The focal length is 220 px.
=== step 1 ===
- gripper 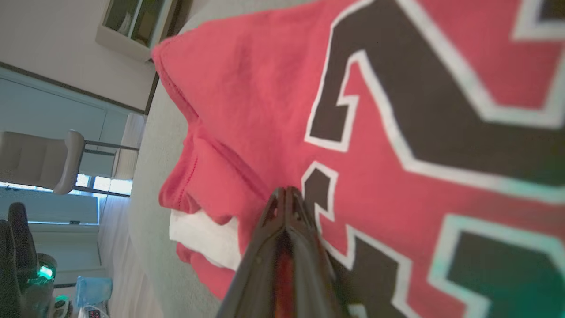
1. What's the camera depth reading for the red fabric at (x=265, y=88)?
9.7 cm.
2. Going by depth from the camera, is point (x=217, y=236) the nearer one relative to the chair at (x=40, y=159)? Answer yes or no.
Yes.
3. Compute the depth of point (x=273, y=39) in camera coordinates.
9.6 cm.
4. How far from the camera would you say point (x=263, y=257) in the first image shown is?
6.7 cm.
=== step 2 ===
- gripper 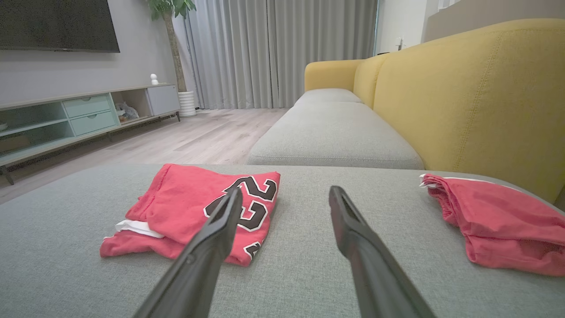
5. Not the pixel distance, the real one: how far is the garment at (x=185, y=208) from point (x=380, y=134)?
67.7 cm.
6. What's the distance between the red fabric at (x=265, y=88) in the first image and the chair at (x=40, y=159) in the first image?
239.2 cm.
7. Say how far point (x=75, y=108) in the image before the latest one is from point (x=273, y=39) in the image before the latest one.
333.1 cm.
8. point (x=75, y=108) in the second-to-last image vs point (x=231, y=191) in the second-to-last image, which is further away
Point (x=75, y=108) in the second-to-last image.
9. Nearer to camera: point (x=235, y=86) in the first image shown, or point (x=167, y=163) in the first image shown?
Point (x=235, y=86) in the first image shown.
